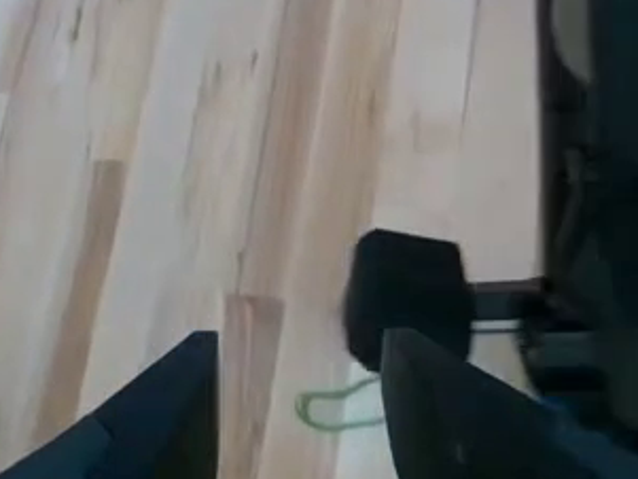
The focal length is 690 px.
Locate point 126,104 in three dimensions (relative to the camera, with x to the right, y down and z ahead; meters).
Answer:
(-0.139, -0.097, 0.483)

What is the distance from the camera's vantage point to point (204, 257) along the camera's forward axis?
1.404 ft

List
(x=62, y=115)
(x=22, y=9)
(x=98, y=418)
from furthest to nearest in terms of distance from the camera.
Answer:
(x=22, y=9) > (x=62, y=115) > (x=98, y=418)

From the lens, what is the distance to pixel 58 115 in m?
0.50

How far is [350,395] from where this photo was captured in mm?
376

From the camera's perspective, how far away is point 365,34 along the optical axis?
1.424 ft

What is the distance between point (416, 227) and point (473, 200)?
0.111 feet

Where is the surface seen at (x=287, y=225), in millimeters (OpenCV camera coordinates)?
(-20, -8, 416)

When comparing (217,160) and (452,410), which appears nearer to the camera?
(452,410)

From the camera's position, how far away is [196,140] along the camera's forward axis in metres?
0.45

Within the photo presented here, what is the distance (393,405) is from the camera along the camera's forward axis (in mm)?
102

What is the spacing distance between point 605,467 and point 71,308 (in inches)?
17.04

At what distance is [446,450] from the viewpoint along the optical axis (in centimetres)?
8.3

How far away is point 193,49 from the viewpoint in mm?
476

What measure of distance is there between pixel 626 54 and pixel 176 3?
41.6 cm

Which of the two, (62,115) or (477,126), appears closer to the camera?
(477,126)

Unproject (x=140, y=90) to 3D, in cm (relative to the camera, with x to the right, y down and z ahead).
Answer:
(-12.8, -10.7, 48.2)

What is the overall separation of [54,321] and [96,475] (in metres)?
0.43

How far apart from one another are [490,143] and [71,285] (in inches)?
11.23

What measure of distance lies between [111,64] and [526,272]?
327 millimetres

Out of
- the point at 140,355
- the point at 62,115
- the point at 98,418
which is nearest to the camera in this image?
the point at 98,418

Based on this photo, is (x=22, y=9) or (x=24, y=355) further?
(x=22, y=9)

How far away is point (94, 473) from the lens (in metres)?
0.06
